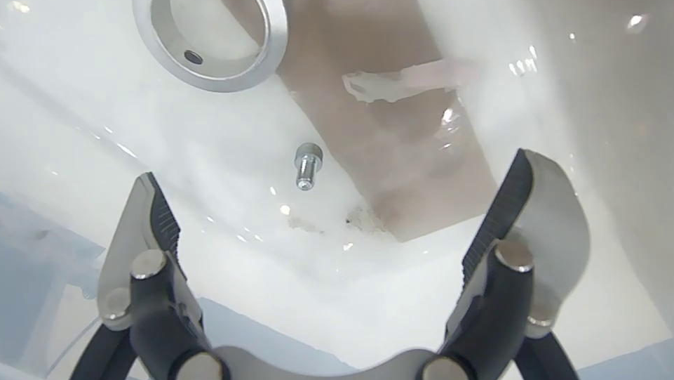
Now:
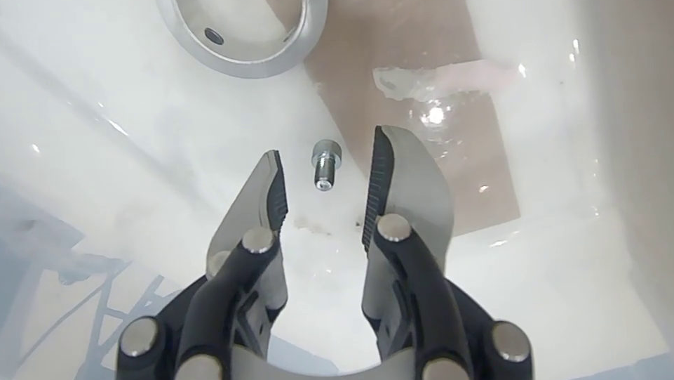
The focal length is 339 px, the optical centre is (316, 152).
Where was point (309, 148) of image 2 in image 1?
[293, 152]
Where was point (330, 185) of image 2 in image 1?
[311, 185]
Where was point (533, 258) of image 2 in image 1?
hidden
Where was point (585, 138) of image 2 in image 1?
[555, 126]
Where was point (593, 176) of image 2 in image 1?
[569, 162]
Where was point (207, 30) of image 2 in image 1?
[187, 52]
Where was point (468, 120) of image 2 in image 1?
[439, 116]
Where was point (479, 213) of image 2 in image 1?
[462, 203]
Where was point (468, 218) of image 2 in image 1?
[453, 209]
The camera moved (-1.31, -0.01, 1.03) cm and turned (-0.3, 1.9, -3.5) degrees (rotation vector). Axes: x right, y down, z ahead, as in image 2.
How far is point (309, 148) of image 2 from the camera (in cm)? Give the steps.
Match in image 1: (293, 152)
Lens distortion: small
Without the rotation = (293, 152) rotated by (0.3, -1.9, 3.5) degrees = (282, 148)
Parallax in x = 282 - 309 = -27 px
Pixels from centre = 282 - 316 = -34 px
Depth = (focal length · move right - pixels from centre · move ahead) / parallax = (339 · (-1.31) - (-34) · 1.03) / (-27) = (-444.09 - (-35.02)) / (-27) = -409.07 / (-27) = 15.2 cm
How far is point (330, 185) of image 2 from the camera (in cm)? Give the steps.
Match in image 1: (311, 185)
Lens distortion: small
Without the rotation = (311, 185) rotated by (0.3, -1.9, 3.5) degrees = (298, 183)
Parallax in x = 298 - 330 = -32 px
Pixels from centre = 298 - 316 = -18 px
Depth = (focal length · move right - pixels from centre · move ahead) / parallax = (339 · (-1.31) - (-18) · 1.03) / (-32) = (-444.09 - (-18.54)) / (-32) = -425.55 / (-32) = 13.3 cm
